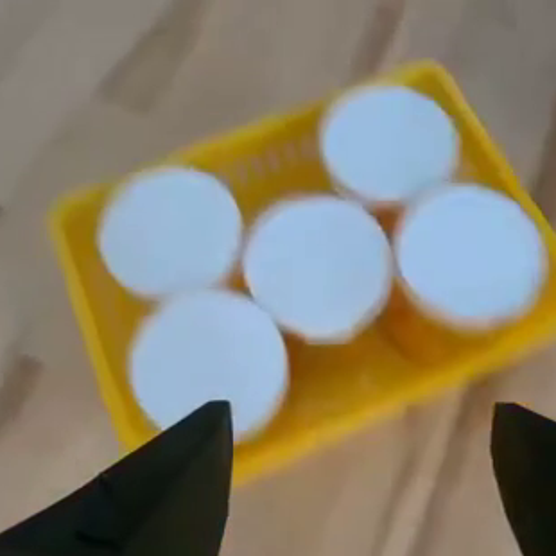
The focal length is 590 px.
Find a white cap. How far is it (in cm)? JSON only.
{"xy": [171, 217], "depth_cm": 18.5}
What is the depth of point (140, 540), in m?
0.064
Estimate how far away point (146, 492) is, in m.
0.071
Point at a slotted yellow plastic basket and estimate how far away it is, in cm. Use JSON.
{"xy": [354, 384], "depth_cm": 18.3}
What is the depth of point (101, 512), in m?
0.066
